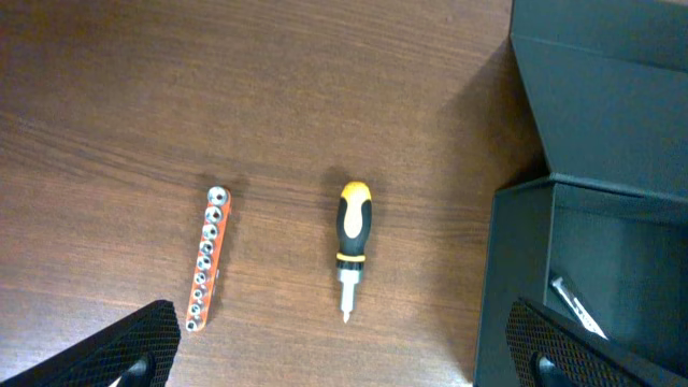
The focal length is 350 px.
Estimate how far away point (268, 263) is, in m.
0.31
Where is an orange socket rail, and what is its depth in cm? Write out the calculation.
Position in the image: (218, 210)
Endpoints: (196, 331), (221, 187)
Span in pixels = √((221 - 196)² + (331 - 187)²) = 146 px
Physical span ≈ 11.9 cm
Depth = focal length · physical span / span in pixels = 350 · 11.9 / 146 = 28.5 cm
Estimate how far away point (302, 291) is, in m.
0.31
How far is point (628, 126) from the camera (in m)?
0.30
